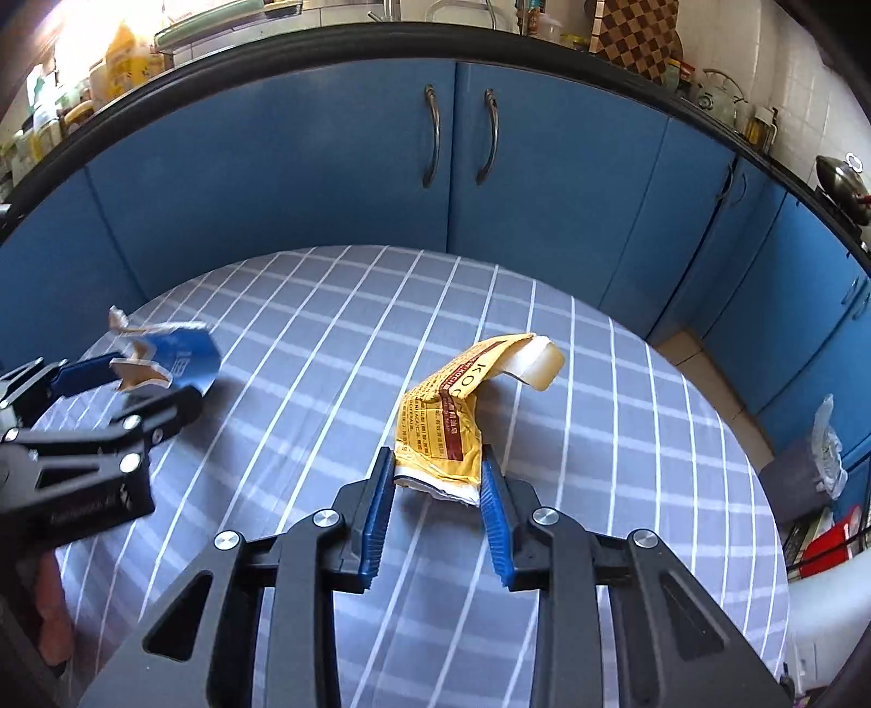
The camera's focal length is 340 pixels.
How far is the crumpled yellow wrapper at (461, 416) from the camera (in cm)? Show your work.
Physical size ≈ 6.8 cm
Edge pixels: (417, 491), (510, 334)
Apparent size = √((510 - 417)² + (491 - 334)²) = 182 px
Distance = focal length · physical size / apparent size = 340 · 6.8 / 182 = 12.7 cm
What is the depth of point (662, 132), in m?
0.337
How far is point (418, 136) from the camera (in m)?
0.275
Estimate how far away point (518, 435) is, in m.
0.148
